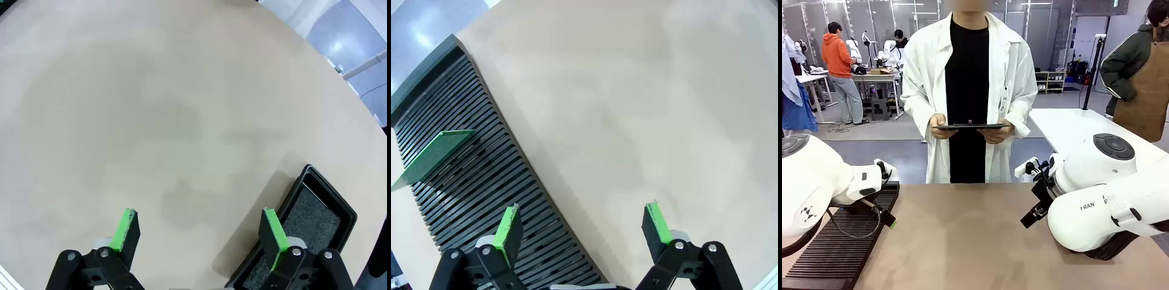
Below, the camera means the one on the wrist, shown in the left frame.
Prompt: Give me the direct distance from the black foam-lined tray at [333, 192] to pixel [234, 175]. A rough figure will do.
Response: 6in

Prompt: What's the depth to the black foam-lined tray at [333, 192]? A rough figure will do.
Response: 10in

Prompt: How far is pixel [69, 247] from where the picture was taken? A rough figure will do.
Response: 9in

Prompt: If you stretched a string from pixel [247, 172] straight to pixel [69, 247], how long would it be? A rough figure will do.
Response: 10in

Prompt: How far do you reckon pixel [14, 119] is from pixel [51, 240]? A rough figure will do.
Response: 7in

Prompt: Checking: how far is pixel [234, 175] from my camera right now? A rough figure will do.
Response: 10in

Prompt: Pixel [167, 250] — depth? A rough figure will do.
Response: 9in

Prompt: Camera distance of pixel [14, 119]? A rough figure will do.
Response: 9in

